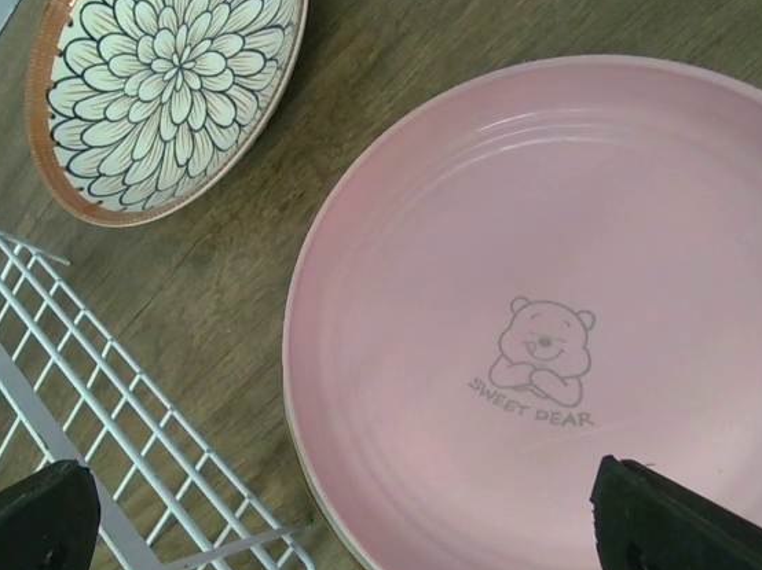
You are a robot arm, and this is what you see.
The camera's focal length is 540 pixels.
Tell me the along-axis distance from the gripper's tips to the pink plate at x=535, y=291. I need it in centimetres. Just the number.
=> 11.2
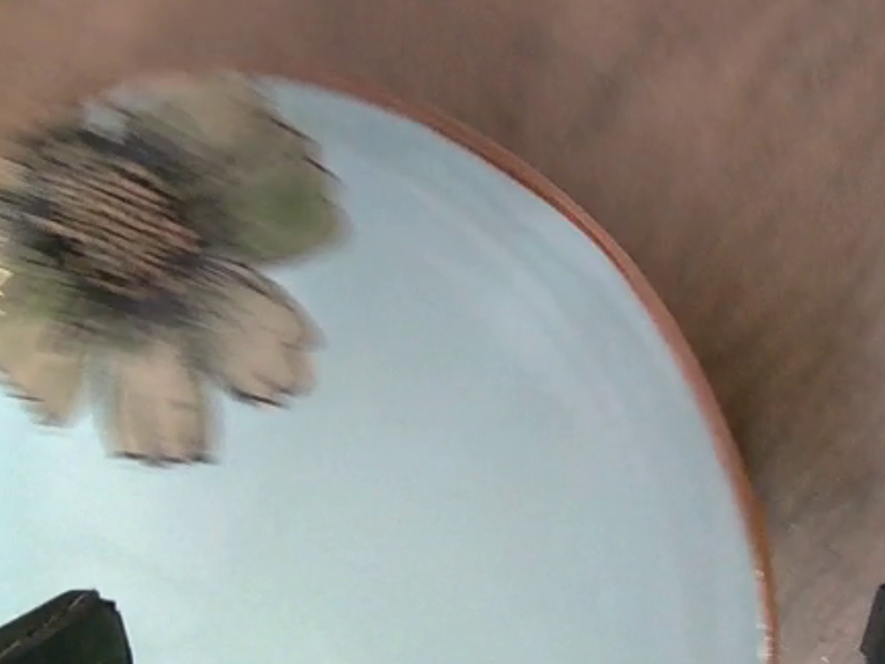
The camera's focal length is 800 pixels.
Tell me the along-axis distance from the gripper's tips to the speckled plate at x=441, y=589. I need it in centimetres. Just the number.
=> 5.4
